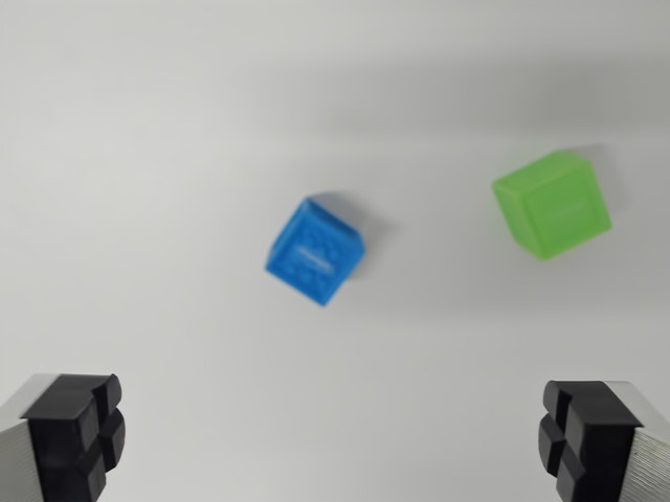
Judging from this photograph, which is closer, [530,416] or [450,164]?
[450,164]

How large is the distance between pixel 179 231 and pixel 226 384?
14.0 centimetres

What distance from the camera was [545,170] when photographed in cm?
38.2

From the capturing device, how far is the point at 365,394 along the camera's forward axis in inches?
18.45

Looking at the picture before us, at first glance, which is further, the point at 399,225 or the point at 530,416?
the point at 530,416

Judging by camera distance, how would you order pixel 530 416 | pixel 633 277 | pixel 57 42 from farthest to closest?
pixel 530 416
pixel 633 277
pixel 57 42

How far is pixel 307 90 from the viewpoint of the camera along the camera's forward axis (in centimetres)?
39.6

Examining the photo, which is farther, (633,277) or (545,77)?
(633,277)

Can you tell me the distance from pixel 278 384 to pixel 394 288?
0.434 feet

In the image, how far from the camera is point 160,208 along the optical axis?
417mm

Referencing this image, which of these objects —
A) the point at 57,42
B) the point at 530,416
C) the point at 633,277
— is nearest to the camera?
the point at 57,42

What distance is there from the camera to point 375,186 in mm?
417

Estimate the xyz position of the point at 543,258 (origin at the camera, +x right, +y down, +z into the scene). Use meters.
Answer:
(0.145, 0.005, 0.383)

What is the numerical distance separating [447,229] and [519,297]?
87 millimetres

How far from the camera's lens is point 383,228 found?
42.7 centimetres

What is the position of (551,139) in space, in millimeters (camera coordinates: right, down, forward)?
(161, -87, 411)

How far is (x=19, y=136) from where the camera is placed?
15.68 inches

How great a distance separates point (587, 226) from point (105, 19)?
37.1cm

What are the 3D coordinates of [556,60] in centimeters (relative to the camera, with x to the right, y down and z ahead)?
(15.8, -14.2, 39.4)

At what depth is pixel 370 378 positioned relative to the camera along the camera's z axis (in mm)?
464

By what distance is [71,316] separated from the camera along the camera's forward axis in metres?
0.439

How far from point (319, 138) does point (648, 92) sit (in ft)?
0.821

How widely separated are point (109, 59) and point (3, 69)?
0.077 meters
